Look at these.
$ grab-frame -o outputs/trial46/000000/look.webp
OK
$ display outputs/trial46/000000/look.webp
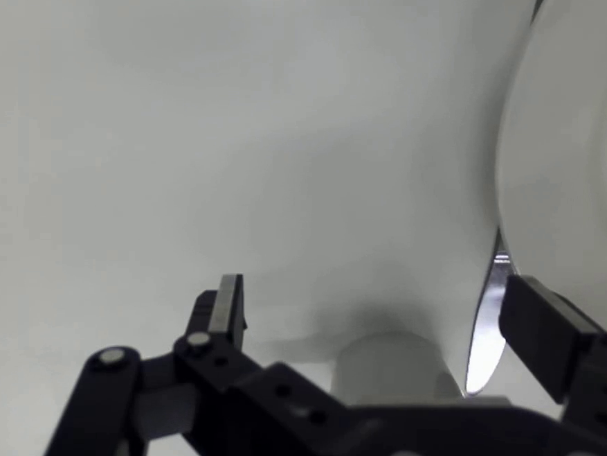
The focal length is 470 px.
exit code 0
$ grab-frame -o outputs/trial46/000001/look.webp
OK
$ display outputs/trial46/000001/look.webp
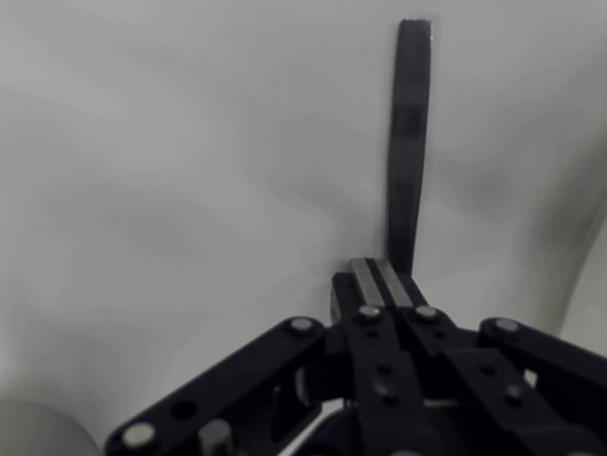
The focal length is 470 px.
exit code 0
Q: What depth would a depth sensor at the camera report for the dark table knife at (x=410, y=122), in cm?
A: 15.8
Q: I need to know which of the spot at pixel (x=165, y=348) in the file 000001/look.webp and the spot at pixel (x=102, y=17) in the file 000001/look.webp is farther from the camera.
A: spot at pixel (x=165, y=348) in the file 000001/look.webp
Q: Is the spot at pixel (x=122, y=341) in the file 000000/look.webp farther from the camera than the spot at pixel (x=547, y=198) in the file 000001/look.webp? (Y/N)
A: Y
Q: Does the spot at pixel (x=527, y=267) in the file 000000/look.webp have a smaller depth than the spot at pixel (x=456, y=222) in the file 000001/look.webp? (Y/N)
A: N
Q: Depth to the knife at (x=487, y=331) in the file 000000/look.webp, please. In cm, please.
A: 25.4
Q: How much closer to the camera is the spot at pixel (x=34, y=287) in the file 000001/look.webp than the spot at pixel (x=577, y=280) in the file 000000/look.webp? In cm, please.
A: 4.7
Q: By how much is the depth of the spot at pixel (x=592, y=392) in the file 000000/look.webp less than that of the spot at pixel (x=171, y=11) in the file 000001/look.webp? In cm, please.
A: 5.6
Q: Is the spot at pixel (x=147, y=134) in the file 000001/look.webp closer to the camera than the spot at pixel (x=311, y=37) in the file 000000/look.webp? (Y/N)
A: Y
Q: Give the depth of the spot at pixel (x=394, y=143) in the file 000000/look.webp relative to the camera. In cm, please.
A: 21.0
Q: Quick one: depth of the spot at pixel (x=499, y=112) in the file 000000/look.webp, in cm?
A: 20.3
